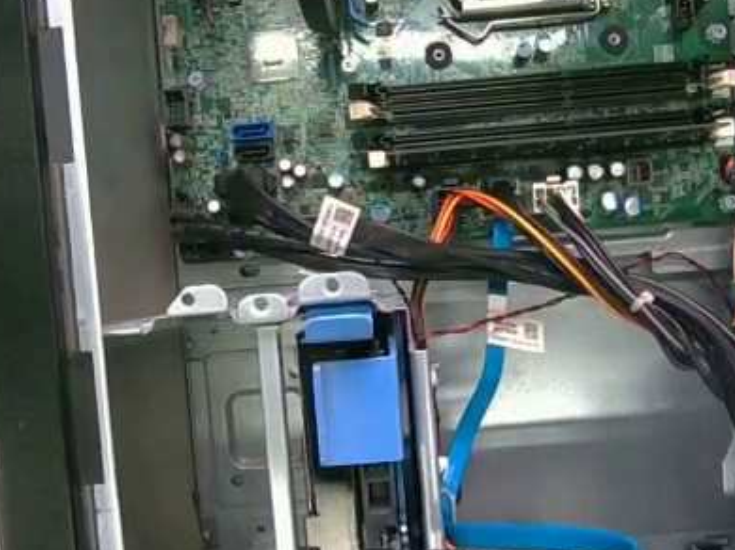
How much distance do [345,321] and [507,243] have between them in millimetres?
124

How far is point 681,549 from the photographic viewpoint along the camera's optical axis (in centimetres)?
33.6

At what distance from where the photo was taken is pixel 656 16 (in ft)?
1.060

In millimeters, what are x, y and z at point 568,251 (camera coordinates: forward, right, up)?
(269, 72, 8)

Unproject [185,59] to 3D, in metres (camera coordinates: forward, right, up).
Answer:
(0.327, -0.079, 0.094)

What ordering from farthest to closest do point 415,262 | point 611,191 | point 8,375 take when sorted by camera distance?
point 611,191 > point 415,262 > point 8,375

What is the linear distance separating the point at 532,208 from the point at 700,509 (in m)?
0.163

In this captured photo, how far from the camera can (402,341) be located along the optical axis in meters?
0.197

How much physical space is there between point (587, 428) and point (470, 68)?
6.69 inches

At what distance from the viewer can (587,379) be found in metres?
0.341

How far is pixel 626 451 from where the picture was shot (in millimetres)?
340

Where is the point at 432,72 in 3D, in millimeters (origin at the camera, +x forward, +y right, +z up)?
(325, 28, 87)

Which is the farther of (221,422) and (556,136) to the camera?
(221,422)

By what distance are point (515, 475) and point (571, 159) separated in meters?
0.145

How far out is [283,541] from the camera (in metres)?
0.188

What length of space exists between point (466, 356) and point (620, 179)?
0.103m

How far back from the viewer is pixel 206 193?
1.065ft

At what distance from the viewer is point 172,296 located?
31.6 centimetres

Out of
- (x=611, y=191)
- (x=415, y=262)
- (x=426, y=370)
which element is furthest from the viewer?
(x=611, y=191)

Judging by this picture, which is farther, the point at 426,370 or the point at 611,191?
the point at 611,191

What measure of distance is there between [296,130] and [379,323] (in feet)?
0.512

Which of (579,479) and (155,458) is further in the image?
(579,479)

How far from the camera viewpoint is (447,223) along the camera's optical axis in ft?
0.941
